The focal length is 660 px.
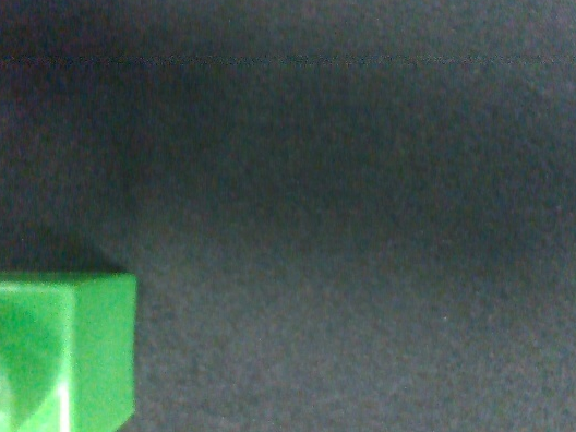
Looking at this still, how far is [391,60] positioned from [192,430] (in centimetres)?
9.3

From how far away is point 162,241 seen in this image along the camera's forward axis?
148 mm

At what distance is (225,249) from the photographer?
14.7 cm

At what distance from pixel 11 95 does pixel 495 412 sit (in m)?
0.13

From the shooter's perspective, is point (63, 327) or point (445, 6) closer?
point (63, 327)

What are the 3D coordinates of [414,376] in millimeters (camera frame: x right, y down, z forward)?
(28, 35, 144)

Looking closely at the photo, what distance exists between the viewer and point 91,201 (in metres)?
0.15

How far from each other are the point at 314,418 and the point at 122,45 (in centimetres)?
9.3

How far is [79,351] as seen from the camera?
11.4 cm

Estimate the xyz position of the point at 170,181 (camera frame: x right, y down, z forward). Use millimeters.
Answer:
(-26, -8, 149)

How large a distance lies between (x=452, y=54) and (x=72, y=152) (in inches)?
3.41

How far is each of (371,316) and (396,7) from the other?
2.70 inches

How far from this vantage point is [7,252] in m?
0.15

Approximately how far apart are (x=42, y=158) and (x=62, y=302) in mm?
50

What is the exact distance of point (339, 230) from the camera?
146 millimetres

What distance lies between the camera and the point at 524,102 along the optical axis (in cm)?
14.5

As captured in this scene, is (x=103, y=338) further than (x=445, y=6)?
No

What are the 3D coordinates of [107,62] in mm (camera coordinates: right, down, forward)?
(-40, -34, 150)

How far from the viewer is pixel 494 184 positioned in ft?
0.47

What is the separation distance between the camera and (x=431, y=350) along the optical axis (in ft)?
0.47

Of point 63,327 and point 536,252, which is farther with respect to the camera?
point 536,252
